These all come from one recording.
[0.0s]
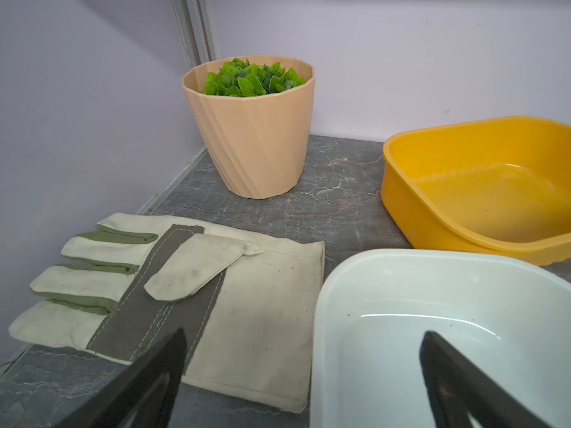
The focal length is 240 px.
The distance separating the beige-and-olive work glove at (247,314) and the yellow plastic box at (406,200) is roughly 17.3 centimeters.
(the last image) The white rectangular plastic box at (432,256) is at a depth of 16.2 centimeters.
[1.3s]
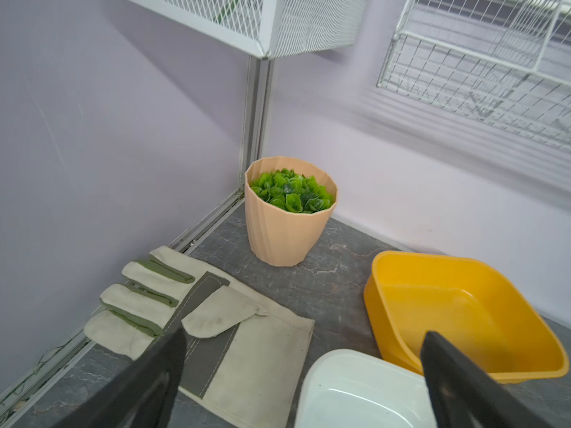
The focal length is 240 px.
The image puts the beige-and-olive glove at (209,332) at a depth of 28.5 centimeters.
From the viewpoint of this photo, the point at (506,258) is 43.7 centimeters away.
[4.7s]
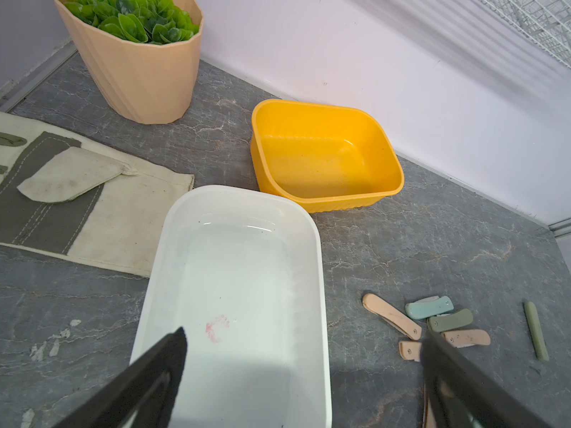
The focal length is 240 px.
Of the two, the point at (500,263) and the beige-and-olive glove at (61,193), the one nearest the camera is the beige-and-olive glove at (61,193).
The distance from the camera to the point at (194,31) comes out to 28.3 centimeters.
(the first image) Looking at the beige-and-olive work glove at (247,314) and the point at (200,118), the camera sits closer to the beige-and-olive work glove at (247,314).
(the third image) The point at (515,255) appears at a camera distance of 52.3 centimeters.
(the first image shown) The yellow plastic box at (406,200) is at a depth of 22.4 centimeters.
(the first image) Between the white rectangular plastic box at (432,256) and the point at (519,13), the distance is 34.7 centimeters.
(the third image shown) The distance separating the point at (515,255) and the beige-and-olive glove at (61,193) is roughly 80.5 centimeters.
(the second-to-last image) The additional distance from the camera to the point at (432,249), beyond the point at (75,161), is 24.7 centimeters.
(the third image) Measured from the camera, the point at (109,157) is 29.0 centimeters away.
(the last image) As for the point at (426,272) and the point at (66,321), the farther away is the point at (426,272).
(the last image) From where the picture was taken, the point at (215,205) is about 28.5 centimeters away.
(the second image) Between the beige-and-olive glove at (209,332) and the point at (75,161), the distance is 21.5 centimeters.
